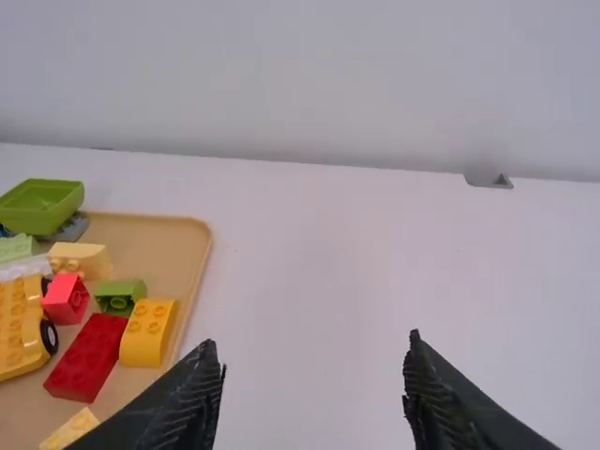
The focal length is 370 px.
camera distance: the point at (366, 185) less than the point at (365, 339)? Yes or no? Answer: No
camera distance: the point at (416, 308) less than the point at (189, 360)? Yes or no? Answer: No
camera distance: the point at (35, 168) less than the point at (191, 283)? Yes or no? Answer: No
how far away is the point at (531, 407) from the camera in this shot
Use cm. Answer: About 28.7 centimeters
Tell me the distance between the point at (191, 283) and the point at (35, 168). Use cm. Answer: About 31.6 centimeters
